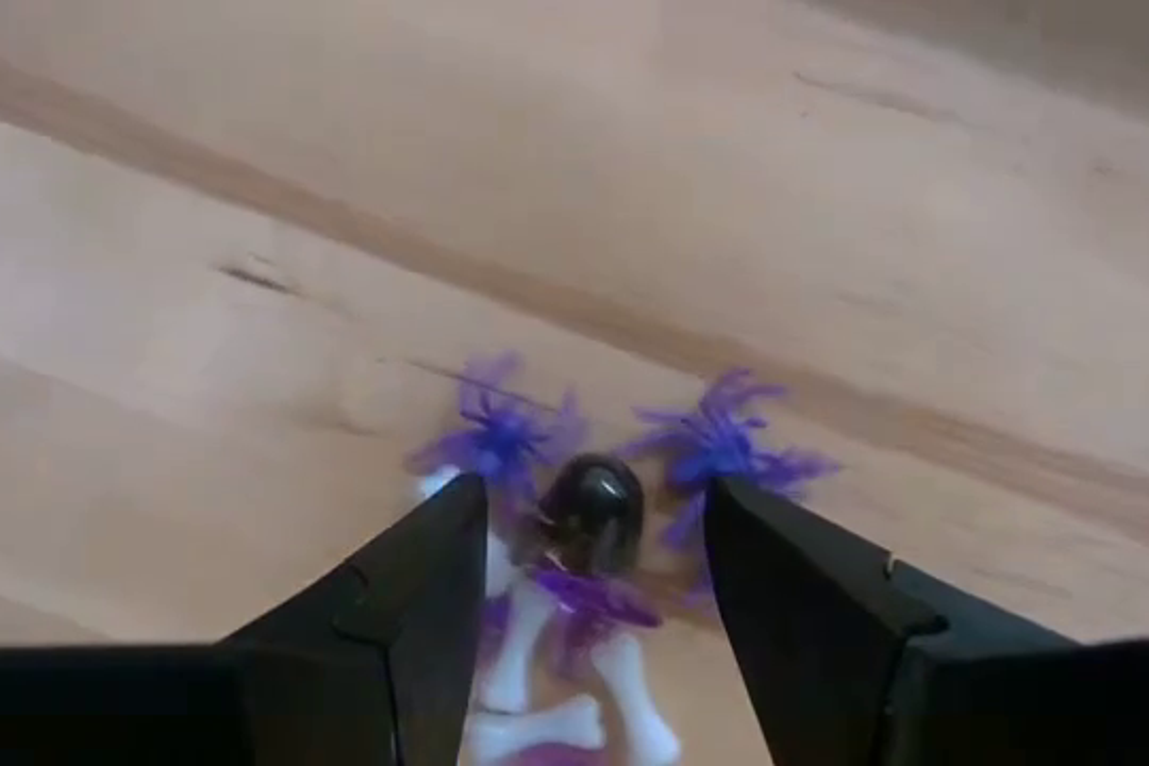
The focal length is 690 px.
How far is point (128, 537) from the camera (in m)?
0.133
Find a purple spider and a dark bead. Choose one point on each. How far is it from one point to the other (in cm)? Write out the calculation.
Purple spider: at (515, 437), depth ~ 12.7 cm
Dark bead: at (592, 507), depth ~ 12.0 cm
Difference across the image ~ 1.8 cm
Depth difference = 12.7 - 12.0 = 0.7 cm
Total distance = sqrt(difference across the image**2 + depth difference**2) = sqrt(1.8**2 + 0.7**2) = 1.9 cm
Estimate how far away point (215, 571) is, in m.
0.133
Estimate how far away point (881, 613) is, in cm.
6.3
